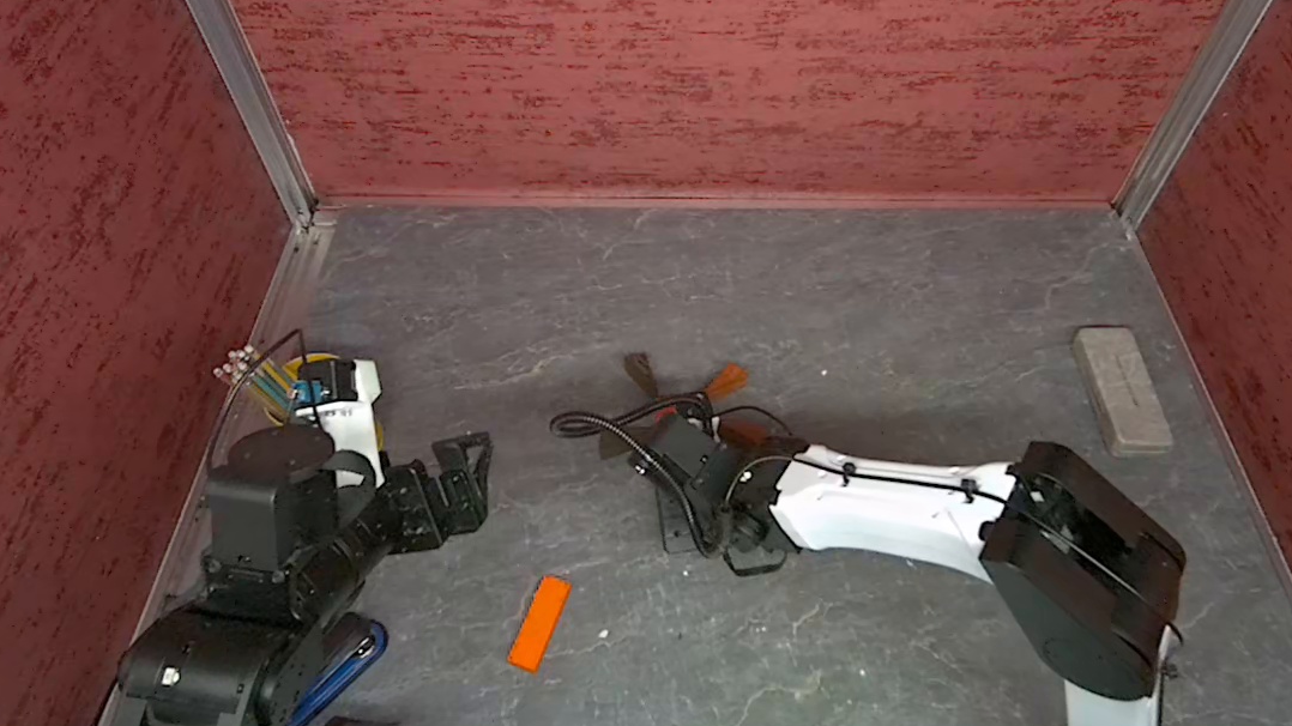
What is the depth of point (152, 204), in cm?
92.6
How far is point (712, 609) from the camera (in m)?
0.88
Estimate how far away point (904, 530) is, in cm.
56.5
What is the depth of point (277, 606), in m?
0.49
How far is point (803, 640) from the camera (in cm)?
85.8
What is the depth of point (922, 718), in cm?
81.7
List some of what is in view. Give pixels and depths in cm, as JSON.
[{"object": "orange flat block", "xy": [548, 603], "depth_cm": 87.2}, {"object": "grey rectangular eraser block", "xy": [1110, 356], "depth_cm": 103.7}, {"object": "blue stapler", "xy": [319, 701], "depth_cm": 80.7}]
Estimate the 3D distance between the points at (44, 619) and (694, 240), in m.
0.81
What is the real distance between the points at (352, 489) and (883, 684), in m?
0.54
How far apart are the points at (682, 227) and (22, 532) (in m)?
0.79
